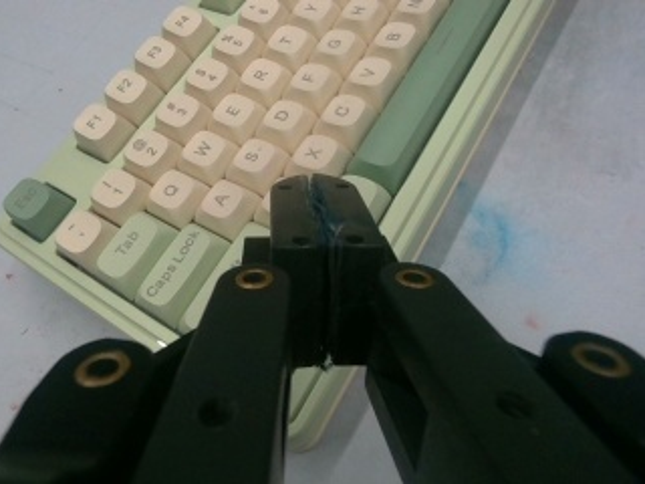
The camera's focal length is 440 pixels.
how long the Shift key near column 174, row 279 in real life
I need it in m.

0.03 metres

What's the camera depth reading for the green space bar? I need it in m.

0.14 metres

